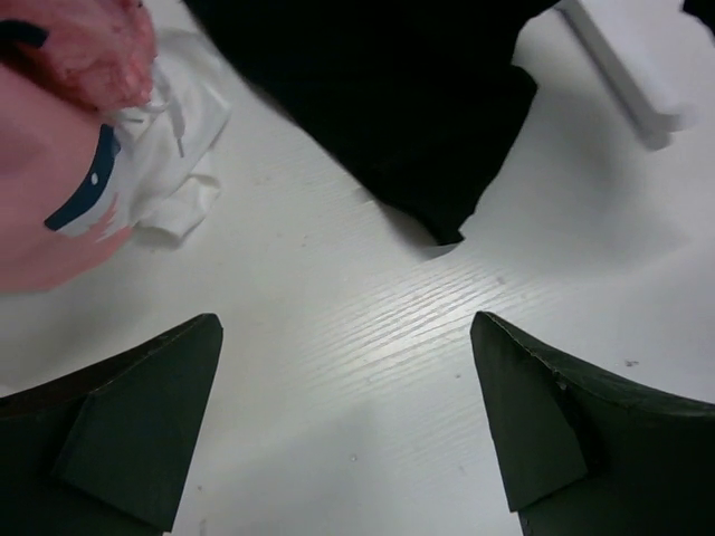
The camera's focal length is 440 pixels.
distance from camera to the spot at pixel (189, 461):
12 centimetres.
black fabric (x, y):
(391, 101)
